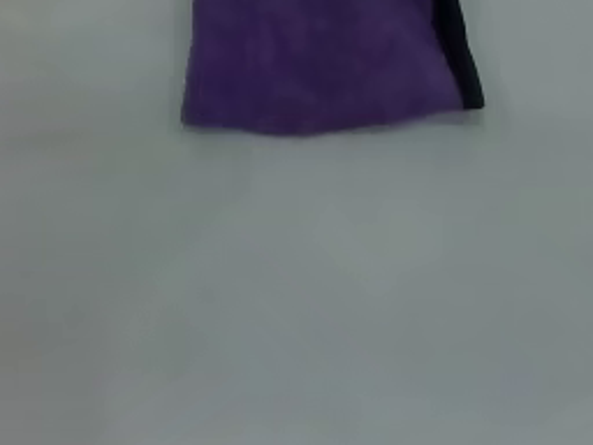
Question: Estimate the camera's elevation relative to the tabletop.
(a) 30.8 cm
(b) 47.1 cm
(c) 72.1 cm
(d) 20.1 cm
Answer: b

